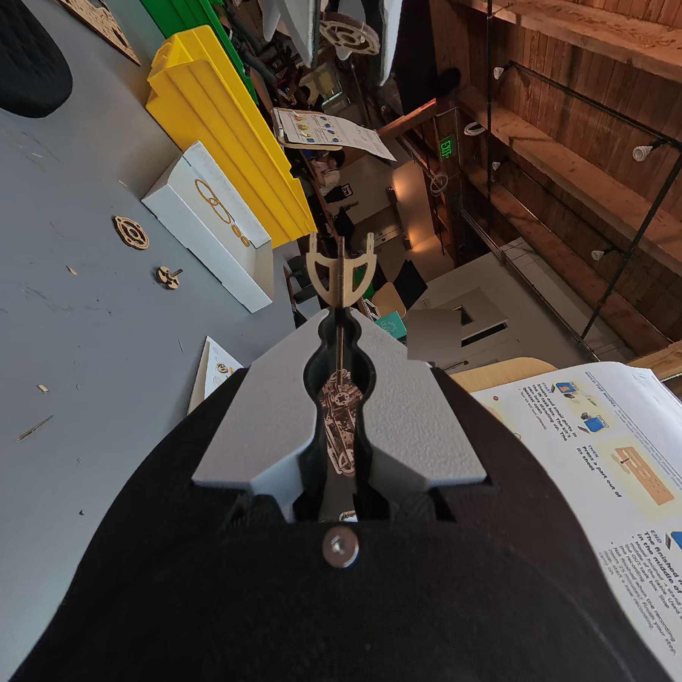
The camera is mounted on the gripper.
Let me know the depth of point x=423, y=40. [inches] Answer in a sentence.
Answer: The distance from the camera to point x=423, y=40 is 162.7 in.
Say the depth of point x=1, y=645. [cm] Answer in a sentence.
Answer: In camera coordinates, point x=1, y=645 has a depth of 10.9 cm.
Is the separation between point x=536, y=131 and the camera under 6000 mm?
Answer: Yes.
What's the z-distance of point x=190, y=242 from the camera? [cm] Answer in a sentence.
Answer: Point x=190, y=242 lies at roughly 32.3 cm from the camera.
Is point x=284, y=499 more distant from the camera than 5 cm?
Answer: Yes.
